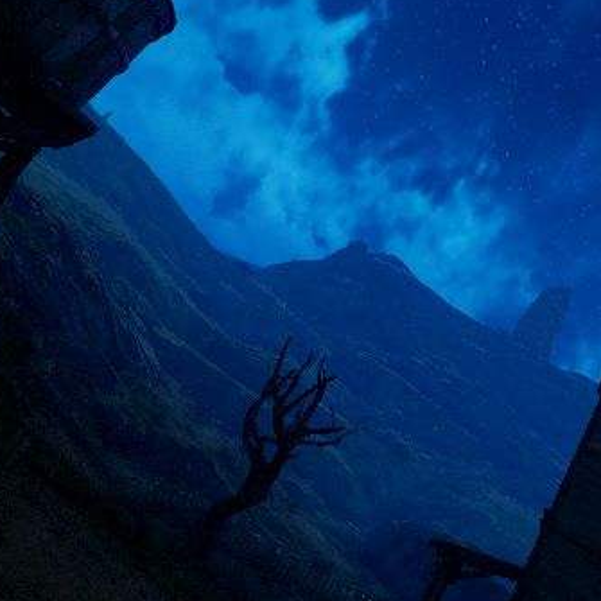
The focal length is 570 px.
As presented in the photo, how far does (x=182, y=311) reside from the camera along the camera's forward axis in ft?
221

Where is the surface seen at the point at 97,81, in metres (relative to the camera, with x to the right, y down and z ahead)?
(-3.28, -3.69, 10.14)

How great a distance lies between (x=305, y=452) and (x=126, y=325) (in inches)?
1105

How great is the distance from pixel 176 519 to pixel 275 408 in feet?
17.8

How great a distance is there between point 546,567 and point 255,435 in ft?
26.8

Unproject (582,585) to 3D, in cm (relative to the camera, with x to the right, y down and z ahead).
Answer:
(551, 555, 1075)

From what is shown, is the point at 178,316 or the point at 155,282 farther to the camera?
the point at 178,316

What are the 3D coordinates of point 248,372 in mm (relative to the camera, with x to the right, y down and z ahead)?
(-4705, 7112, 60775)

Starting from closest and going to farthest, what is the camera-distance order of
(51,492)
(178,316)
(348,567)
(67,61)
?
(51,492) → (67,61) → (348,567) → (178,316)

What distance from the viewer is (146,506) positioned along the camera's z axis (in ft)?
62.6

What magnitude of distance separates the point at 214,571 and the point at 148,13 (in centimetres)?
1400

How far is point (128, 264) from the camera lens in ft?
188

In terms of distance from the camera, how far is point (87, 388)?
991 inches

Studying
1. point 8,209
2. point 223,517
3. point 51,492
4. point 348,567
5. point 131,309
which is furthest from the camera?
point 131,309

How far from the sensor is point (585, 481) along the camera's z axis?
452 inches

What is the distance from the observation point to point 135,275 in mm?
57608

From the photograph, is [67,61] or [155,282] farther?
[155,282]

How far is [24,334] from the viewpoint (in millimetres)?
17536

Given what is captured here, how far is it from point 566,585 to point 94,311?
25739 mm

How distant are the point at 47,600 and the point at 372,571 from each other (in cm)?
4058

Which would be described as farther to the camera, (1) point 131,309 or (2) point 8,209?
(1) point 131,309

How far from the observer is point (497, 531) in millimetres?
67666

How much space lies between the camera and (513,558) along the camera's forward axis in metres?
64.0
